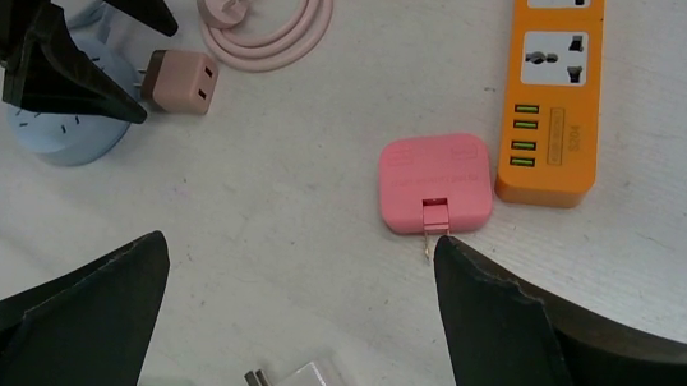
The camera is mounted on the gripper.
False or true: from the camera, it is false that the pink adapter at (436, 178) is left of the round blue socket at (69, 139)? true
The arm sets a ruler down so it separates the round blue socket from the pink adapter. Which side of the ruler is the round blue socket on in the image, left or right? left
